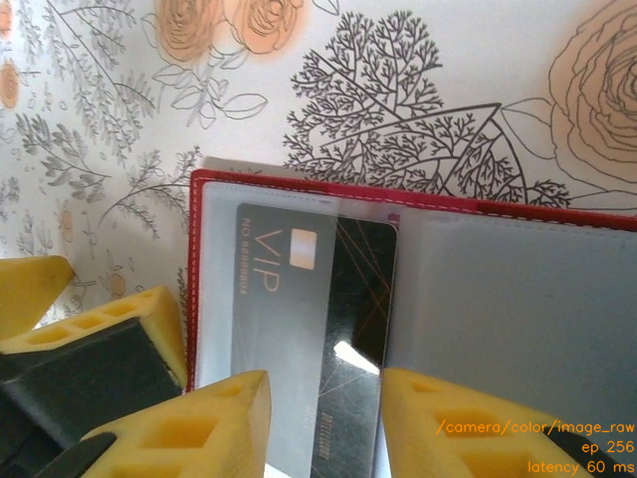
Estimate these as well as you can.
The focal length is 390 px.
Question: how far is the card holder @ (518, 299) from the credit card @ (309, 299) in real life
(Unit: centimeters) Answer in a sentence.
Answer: My estimate is 5.8 cm.

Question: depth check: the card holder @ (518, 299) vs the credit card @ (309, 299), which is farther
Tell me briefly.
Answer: The credit card, I'd say.

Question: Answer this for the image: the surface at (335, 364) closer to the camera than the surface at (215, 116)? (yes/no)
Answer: yes

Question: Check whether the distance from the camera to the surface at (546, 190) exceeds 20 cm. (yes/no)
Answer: no

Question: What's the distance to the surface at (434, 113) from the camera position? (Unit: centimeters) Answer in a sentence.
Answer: It's about 9.7 cm away.

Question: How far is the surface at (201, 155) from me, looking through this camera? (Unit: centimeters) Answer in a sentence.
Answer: It's about 14.7 cm away.

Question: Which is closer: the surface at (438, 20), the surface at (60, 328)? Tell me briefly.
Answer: Going with the surface at (438, 20).

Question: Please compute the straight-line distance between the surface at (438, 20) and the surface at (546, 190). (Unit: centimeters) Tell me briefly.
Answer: Straight line: 4.9 cm.

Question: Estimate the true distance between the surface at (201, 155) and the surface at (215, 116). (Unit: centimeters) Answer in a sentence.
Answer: I get 1.6 cm.

